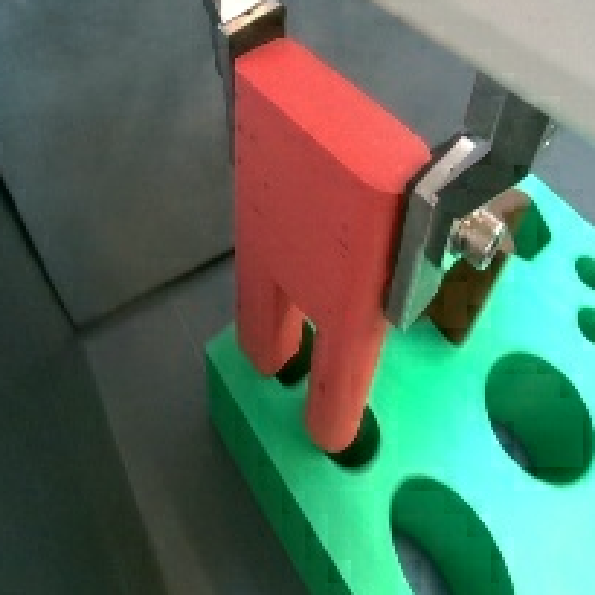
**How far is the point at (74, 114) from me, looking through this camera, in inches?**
about 9.6 inches

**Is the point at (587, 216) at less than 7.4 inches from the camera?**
no

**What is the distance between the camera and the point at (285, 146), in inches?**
about 5.1 inches

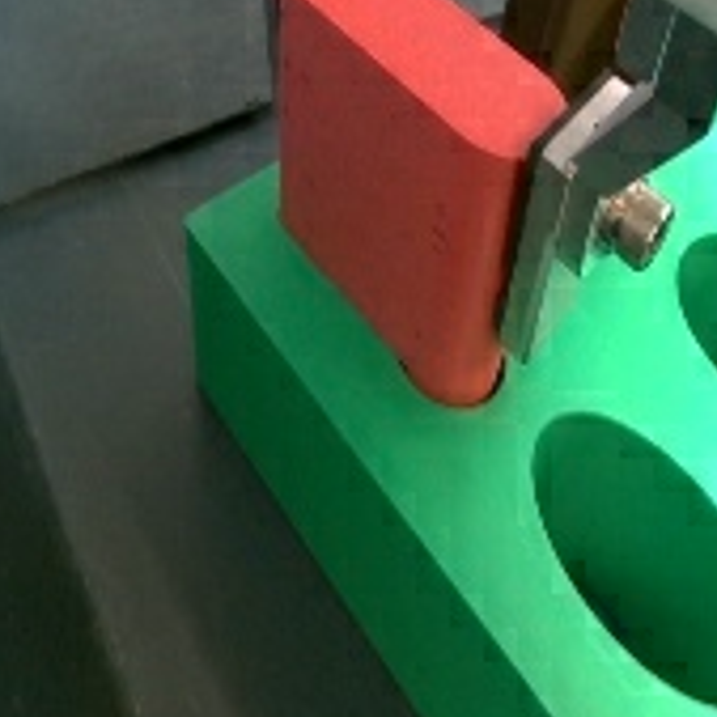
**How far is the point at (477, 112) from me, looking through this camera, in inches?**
about 4.4 inches

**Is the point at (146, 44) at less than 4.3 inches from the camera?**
no

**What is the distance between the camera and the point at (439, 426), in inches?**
about 5.6 inches

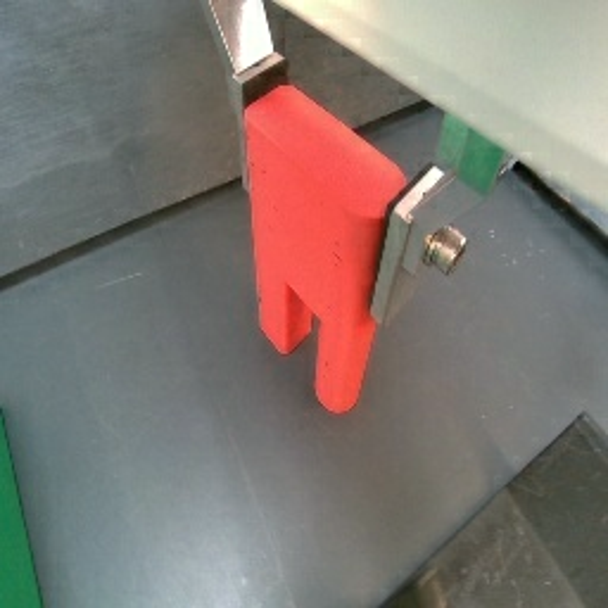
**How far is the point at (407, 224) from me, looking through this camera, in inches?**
about 4.1 inches

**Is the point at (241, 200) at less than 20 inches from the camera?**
yes

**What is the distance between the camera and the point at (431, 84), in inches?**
about 2.8 inches

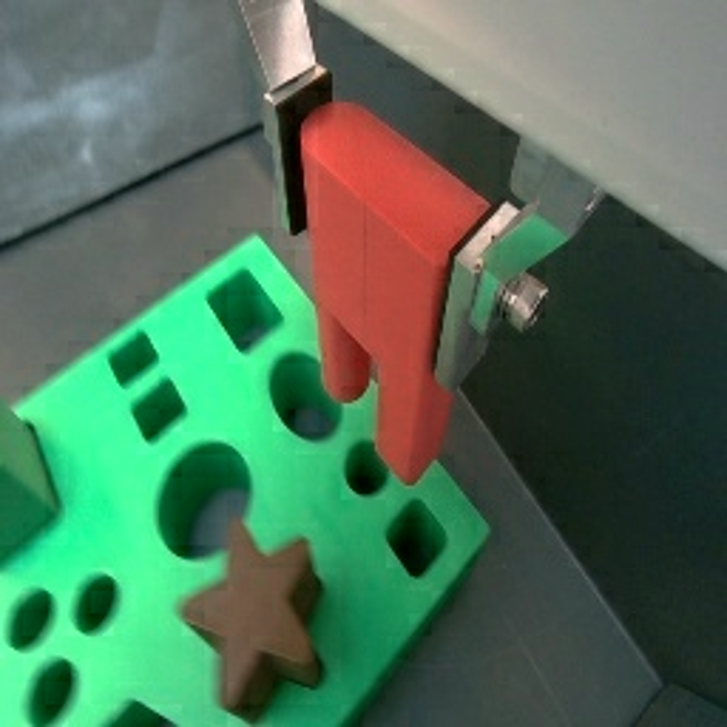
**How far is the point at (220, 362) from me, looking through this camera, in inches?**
about 11.2 inches

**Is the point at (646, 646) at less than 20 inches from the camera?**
yes

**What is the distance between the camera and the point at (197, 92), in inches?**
about 18.1 inches

